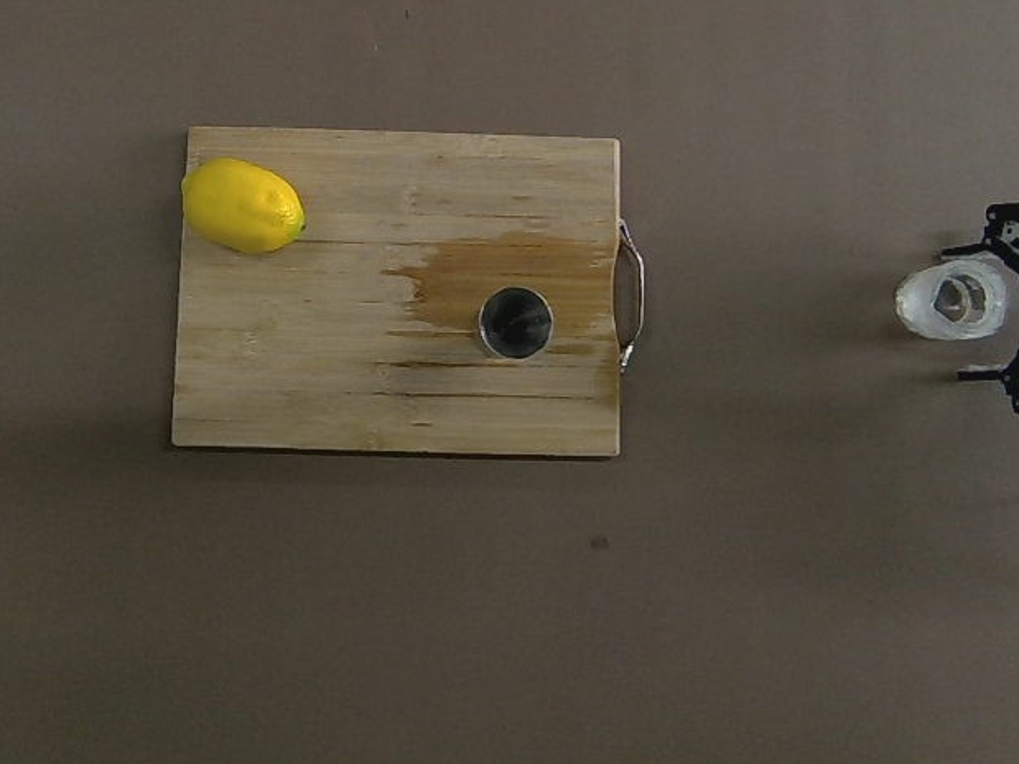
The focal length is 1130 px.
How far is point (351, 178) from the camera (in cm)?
86.6
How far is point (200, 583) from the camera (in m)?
0.845
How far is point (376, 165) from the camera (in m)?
0.869
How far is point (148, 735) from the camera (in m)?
0.824
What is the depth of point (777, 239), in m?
0.884
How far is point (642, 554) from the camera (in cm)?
85.1
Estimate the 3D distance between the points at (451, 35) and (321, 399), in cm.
30.4
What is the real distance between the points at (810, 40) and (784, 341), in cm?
24.2
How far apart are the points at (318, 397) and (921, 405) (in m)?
0.460
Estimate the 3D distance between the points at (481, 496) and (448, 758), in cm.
18.8
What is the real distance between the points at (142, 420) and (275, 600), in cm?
16.8
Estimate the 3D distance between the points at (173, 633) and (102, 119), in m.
0.395
